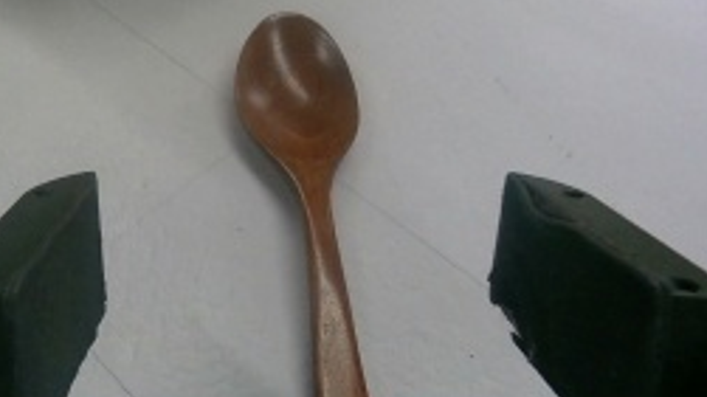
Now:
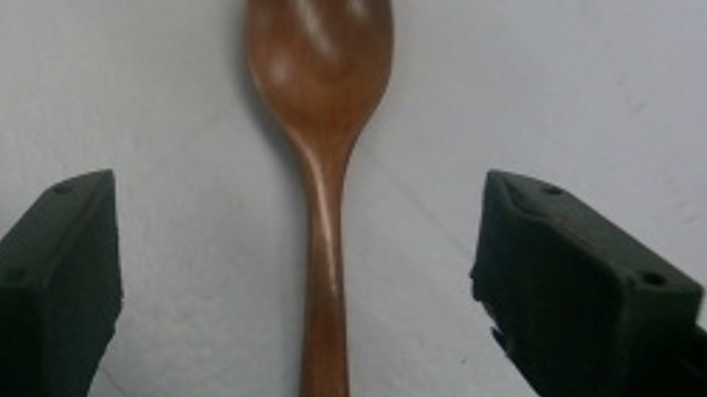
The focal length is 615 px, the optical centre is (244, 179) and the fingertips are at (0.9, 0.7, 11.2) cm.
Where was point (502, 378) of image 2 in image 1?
[513, 372]
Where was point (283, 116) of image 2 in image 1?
[271, 148]
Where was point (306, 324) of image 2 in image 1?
[312, 325]
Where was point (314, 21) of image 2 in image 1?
[292, 78]
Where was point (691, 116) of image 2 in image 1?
[616, 161]
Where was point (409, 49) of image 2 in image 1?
[373, 117]
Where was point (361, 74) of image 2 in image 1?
[336, 115]
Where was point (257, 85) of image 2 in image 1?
[249, 130]
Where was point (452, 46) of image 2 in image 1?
[406, 111]
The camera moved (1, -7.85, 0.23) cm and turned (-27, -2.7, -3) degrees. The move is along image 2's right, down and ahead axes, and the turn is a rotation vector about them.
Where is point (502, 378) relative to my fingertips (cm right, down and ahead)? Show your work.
Same point in image 1: (513, 372)
Lens distortion: small
Corrected for the turn = (513, 372) rotated by (27, 2.7, 3) degrees = (535, 91)
Parallax in y = 91 - 378 = -287 px
Pixels from centre = 91 - 179 = -88 px
Depth = (focal length * move down - pixels from centre * move ahead) / parallax = (615 * (-7.85) - (-88) * 0.23) / (-287) = (-4827.75 - (-20.24)) / (-287) = -4807.51 / (-287) = 16.8 cm
Right of the camera = (x - centre x) * depth / focal length = (502 - 244) * 16.8 / 615 = 7.0 cm
Down from the camera = (y - centre y) * depth / focal length = (378 - 179) * 16.8 / 615 = 5.4 cm
From the fingertips = (right, down, depth) - fingertips = (7.0, 5.4, 16.8) - (0.9, 0.7, 11.2) = (6.1, 4.7, 5.6) cm
Between the fingers? no
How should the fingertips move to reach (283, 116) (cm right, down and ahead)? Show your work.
Same point in image 1: (271, 148)
Lens distortion: small
Corrected for the turn = (271, 148) rotated by (27, 2.7, 3) degrees = (317, -172)
Parallax in y = -172 - 116 = -288 px
Pixels from centre = -172 - 179 = -351 px
Depth = (focal length * move down - pixels from centre * move ahead) / parallax = (615 * (-7.85) - (-351) * 0.23) / (-288) = (-4827.75 - (-80.73)) / (-288) = -4747.02 / (-288) = 16.5 cm
Right of the camera = (x - centre x) * depth / focal length = (283 - 244) * 16.5 / 615 = 1.0 cm
Down from the camera = (y - centre y) * depth / focal length = (116 - 179) * 16.5 / 615 = -1.7 cm
From the fingertips = (right, down, depth) - fingertips = (1.0, -1.7, 16.5) - (0.9, 0.7, 11.2) = (0.1, -2.4, 5.3) cm
Between the fingers? no
